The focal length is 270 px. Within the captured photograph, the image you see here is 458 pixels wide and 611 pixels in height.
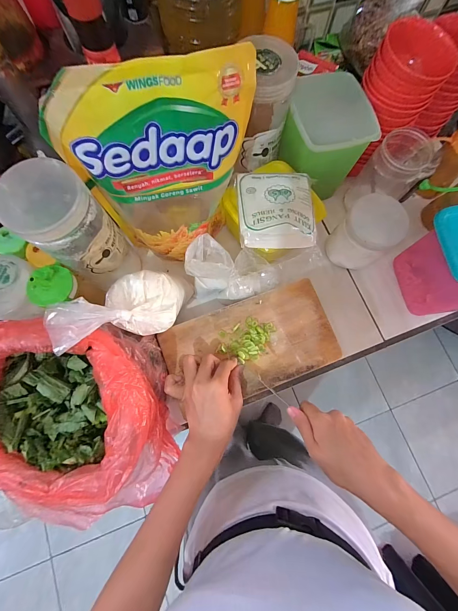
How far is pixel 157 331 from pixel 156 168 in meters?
0.199

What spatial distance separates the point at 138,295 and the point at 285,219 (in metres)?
0.212

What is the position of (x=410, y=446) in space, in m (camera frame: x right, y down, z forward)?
(0.857, 0.665, 1.279)

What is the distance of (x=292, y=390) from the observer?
1.284 metres

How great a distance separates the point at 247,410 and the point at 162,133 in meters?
1.154

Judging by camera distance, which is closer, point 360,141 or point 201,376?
point 201,376

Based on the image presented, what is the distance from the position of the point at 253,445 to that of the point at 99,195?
1.141 m

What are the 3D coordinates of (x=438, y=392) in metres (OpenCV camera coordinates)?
(1.022, 0.424, 1.319)

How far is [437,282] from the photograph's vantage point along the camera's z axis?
1.340 ft

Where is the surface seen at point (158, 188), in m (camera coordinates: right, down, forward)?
(-0.086, -0.142, 0.328)

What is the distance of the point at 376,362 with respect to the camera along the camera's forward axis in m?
1.326

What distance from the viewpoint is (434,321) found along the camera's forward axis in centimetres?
47.3

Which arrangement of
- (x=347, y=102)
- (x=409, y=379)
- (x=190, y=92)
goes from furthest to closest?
(x=409, y=379)
(x=347, y=102)
(x=190, y=92)

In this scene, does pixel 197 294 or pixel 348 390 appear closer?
pixel 197 294

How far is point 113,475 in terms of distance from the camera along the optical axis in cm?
29.9

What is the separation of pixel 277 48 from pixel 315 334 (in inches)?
15.05

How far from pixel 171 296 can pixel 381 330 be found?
0.360m

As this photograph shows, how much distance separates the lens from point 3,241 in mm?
393

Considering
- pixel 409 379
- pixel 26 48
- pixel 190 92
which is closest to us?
pixel 190 92

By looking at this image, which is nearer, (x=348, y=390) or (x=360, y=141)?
(x=360, y=141)

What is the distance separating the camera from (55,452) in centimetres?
34.8

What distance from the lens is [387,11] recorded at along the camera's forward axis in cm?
41.9

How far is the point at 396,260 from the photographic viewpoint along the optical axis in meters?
0.483
